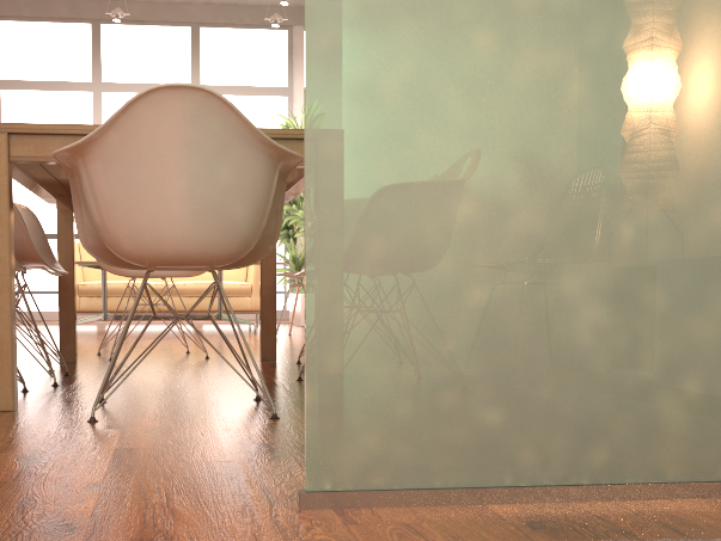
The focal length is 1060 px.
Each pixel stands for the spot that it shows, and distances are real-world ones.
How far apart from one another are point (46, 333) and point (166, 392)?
16.5 ft

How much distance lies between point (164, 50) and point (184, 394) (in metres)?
8.35

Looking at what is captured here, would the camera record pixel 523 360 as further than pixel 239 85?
No

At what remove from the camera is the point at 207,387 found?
12.2 ft

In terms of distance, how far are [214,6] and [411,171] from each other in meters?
10.1

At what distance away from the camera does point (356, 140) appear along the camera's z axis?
1669 mm

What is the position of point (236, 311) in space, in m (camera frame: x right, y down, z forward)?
(-1.12, 0.37, 9.46)

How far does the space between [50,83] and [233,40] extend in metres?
1.95

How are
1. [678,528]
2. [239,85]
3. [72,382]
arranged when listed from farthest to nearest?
[239,85]
[72,382]
[678,528]

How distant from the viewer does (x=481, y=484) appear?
169cm

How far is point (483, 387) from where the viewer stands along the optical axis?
170 centimetres

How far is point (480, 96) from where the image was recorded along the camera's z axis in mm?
1705

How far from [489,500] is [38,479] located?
821 mm

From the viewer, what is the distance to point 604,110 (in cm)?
174

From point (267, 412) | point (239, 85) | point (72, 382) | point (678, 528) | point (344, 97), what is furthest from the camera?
point (239, 85)

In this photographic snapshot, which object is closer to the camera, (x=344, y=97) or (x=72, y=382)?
(x=344, y=97)

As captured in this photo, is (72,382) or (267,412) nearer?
(267,412)

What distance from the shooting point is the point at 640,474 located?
1744 mm

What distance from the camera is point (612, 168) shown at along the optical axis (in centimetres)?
174

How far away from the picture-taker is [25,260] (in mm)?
3818

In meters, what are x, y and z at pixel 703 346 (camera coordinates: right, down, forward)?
(0.57, 0.13, 1.77)

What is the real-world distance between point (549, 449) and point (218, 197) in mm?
1357

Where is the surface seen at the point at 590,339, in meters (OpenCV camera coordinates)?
(0.37, 0.11, 1.73)
